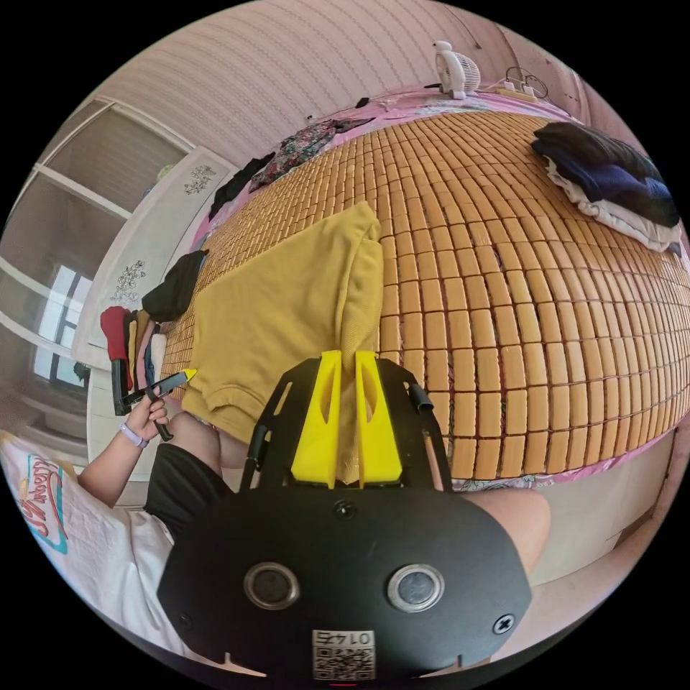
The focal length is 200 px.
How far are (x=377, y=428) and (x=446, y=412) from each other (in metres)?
0.128

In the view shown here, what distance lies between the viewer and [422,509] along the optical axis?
42 millimetres

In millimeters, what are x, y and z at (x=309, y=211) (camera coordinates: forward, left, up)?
(387, 83, 318)

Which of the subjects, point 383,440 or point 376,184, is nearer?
point 383,440

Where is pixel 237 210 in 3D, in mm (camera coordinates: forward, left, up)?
(722, 507, 657)

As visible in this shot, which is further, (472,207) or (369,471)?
(472,207)

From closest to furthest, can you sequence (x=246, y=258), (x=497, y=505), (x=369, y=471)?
(x=369, y=471) → (x=497, y=505) → (x=246, y=258)

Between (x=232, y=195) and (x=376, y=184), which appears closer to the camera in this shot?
(x=376, y=184)

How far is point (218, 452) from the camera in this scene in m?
0.461

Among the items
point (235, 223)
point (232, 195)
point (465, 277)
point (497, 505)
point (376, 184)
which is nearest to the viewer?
point (497, 505)

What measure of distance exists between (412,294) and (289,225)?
37.1 centimetres

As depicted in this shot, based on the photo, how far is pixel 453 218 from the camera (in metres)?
0.209

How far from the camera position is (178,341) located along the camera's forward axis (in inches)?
23.60

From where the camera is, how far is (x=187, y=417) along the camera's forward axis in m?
0.456

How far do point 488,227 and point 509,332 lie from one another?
0.140 m

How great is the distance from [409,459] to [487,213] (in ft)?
0.981

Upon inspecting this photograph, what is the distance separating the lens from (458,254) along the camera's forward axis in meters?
0.198

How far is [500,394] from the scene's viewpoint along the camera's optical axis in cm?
14.8

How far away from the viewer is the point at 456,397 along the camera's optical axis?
0.548ft

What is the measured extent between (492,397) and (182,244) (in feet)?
5.457

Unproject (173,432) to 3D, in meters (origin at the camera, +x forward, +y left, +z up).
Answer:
(0.401, 0.470, -0.218)

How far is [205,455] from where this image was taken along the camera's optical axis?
0.399 meters

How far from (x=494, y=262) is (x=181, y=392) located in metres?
0.746
